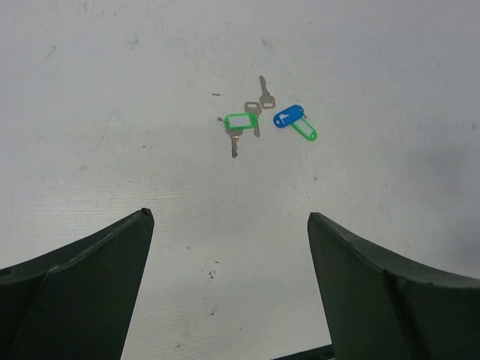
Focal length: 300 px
Prompt: Range to the metal key at [267, 100], in inches? Round it.
Response: 17

Prompt: Looking at the image, is the metal key at [267, 100] situated on the gripper's left or right?
Response: right

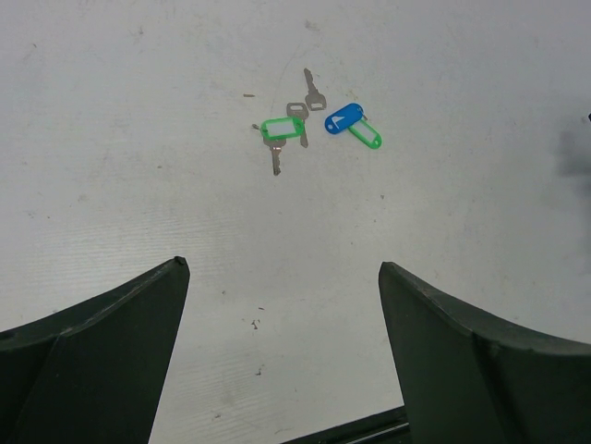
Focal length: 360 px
Prompt: Range to the bare silver key at [275, 145], in inches? Round it.
Response: 15

Prompt: Looking at the image, is the bare silver key at [275, 145] situated on the gripper's left or right?
Response: left

